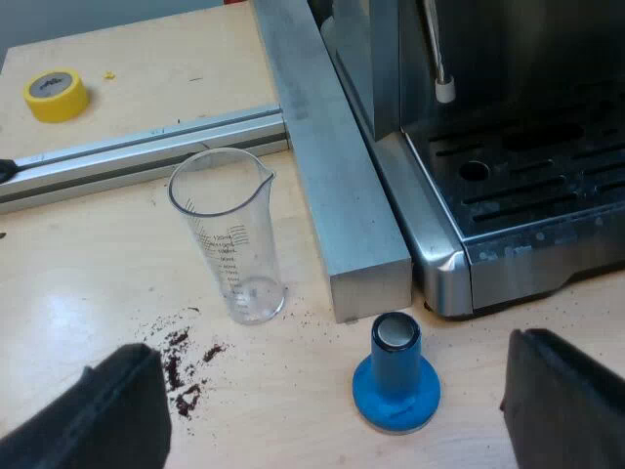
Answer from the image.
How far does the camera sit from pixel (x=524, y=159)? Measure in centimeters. roughly 39 centimeters
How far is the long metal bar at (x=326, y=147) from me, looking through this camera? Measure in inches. roughly 17 inches
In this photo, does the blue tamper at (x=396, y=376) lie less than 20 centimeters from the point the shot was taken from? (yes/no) no
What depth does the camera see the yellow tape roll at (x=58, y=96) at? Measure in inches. roughly 22 inches
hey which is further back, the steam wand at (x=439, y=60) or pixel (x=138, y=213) pixel (x=138, y=213)
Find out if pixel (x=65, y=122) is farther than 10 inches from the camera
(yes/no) yes
